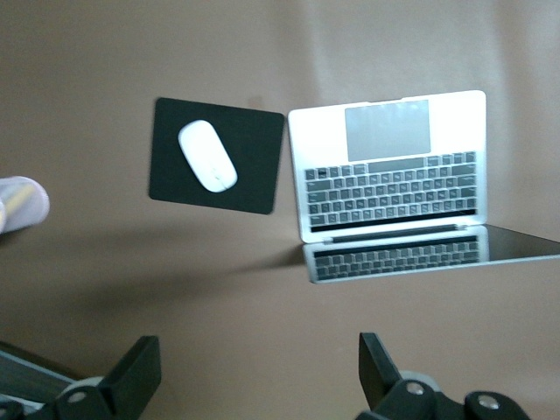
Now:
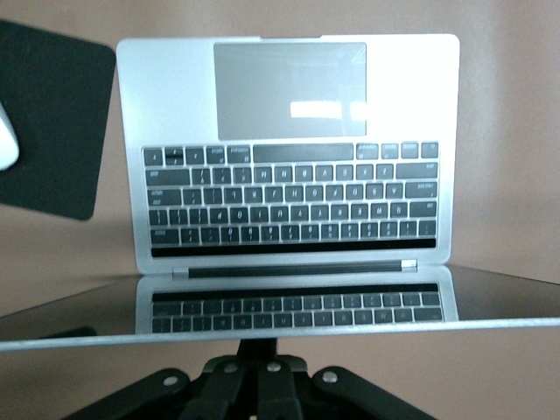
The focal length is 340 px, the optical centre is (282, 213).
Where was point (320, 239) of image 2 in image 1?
[409, 214]
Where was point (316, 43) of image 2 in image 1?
[400, 102]
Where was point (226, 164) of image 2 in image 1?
[352, 175]
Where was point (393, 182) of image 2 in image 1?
[450, 177]
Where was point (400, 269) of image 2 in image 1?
[455, 229]
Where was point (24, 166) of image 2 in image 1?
[236, 186]
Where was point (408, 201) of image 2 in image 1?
[459, 188]
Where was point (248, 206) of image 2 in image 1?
[366, 198]
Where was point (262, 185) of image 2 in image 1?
[374, 186]
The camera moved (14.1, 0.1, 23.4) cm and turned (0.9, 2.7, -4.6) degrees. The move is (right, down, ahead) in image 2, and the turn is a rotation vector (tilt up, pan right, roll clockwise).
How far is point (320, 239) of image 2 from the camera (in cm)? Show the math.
Same point in image 1: (409, 214)
Lens distortion: small
With the camera's turn undone = (409, 214) rotated by (-0.9, -2.7, 4.6) degrees = (390, 229)
Parallax in x = 390 − 320 = 70 px
Pixels from centre = 390 − 282 = 108 px
Depth = (focal length × move right − pixels from centre × move ahead) ÷ parallax = (340 × 14.1 − 108 × 23.4) ÷ 70 = (4794 − 2527.2) ÷ 70 = 2266.8 ÷ 70 = 32.4 cm
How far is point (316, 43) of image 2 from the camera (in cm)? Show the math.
Same point in image 1: (400, 102)
Lens distortion: small
With the camera's turn undone = (400, 102) rotated by (-0.9, -2.7, 4.6) degrees = (390, 119)
Parallax in y = 119 − 43 = 76 px
Pixels from centre = 119 − 213 = -94 px
Depth = (focal length × move down − pixels from centre × move ahead) ÷ parallax = (340 × 0.1 − (-94) × 23.4) ÷ 76 = (34 − (-2199.6)) ÷ 76 = 2233.6 ÷ 76 = 29.4 cm
